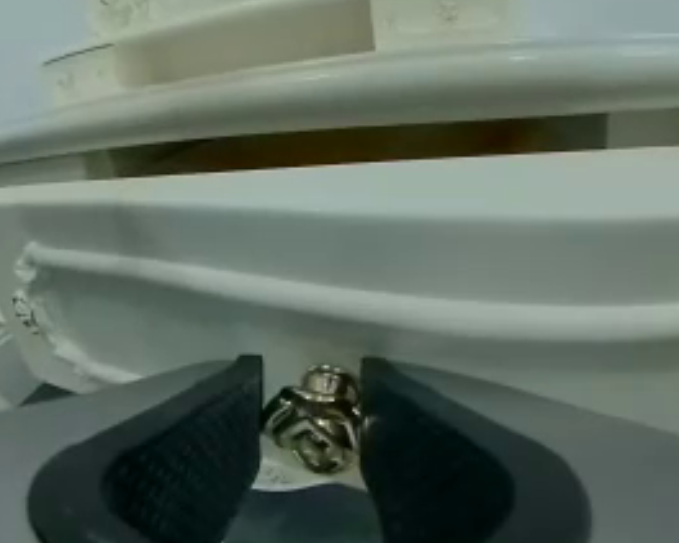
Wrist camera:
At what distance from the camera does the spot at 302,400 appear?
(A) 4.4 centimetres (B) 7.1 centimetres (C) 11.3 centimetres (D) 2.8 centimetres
(C)

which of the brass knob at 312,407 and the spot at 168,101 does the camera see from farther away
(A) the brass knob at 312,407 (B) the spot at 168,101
(B)

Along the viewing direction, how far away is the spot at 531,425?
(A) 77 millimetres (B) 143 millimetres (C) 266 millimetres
(A)

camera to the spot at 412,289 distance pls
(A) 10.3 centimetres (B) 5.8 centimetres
(A)

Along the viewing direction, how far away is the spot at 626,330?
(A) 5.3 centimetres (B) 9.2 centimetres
(B)

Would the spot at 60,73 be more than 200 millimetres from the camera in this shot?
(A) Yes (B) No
(A)

